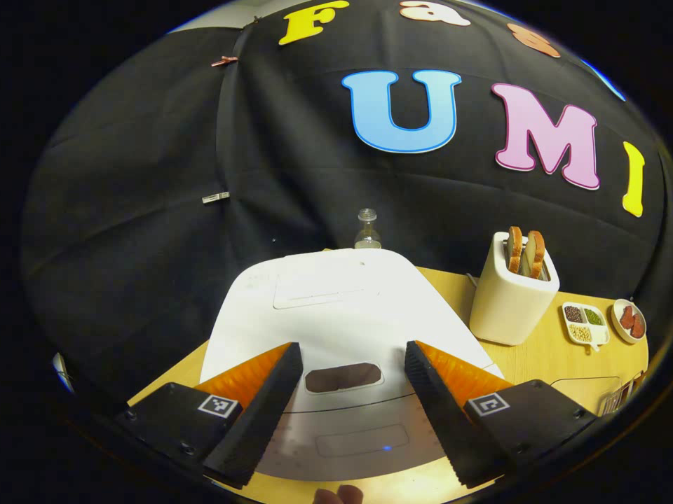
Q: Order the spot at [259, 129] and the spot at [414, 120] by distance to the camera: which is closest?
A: The spot at [414, 120]
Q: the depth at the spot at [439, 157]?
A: Around 478mm
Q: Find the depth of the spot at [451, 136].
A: Around 435mm
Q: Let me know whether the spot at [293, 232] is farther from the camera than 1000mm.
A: No
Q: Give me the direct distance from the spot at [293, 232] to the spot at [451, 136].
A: Around 618mm
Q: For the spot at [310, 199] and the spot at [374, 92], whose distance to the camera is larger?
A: The spot at [310, 199]
